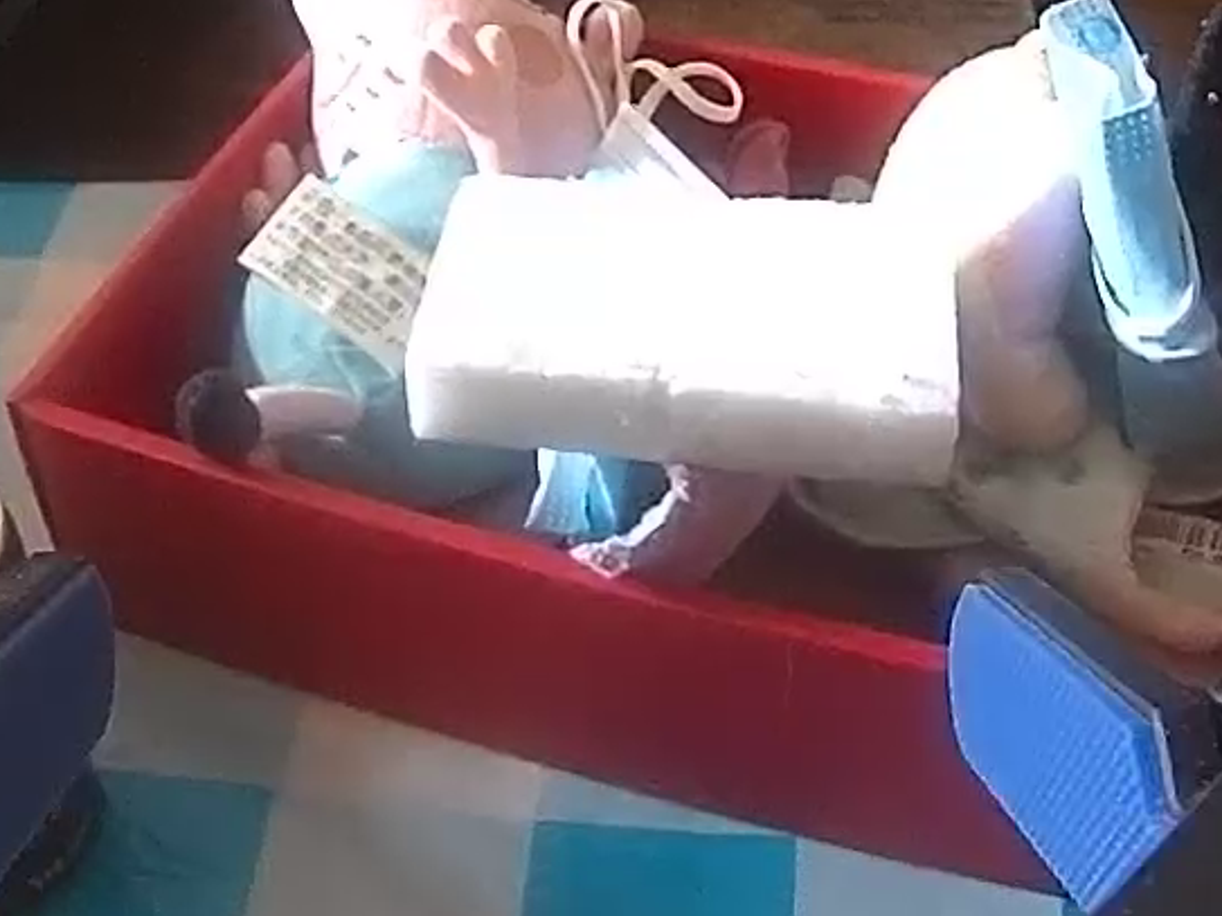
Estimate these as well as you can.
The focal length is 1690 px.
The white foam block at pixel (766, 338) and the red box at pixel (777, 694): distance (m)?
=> 0.07 m
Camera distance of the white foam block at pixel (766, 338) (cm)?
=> 29 cm
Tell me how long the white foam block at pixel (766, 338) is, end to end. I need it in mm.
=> 93 mm
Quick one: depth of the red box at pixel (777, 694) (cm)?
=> 29 cm
